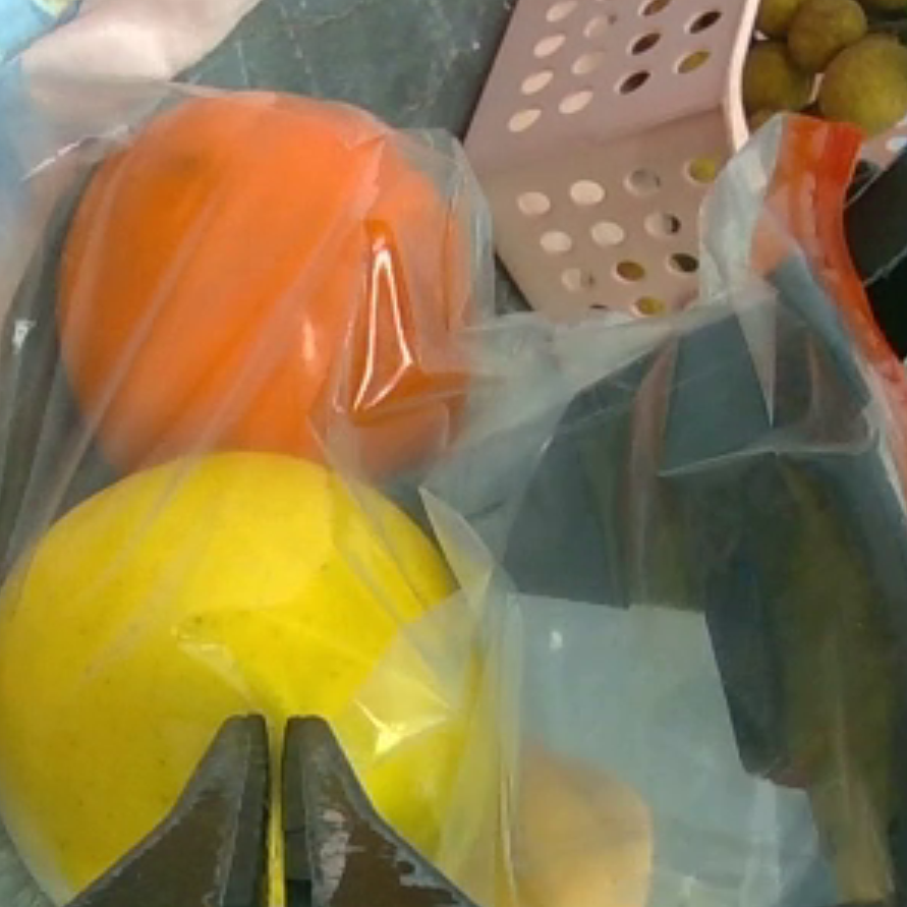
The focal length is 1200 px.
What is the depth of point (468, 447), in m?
0.199
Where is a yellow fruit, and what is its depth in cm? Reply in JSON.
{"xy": [224, 584], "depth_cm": 16.3}
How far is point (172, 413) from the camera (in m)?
0.201
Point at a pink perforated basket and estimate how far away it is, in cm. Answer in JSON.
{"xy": [612, 105], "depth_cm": 29.4}
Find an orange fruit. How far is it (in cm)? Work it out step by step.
Location: (264, 267)
Endpoints: (59, 277), (471, 287)
Size in the image = √((471 − 59)² + (287 − 277)²) = 412 px
Actual size ≈ 7.5 cm
Distance = focal length × actual size ÷ size in the image = 1200 × 7.5 ÷ 412 = 21.8 cm
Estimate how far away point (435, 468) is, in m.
0.198
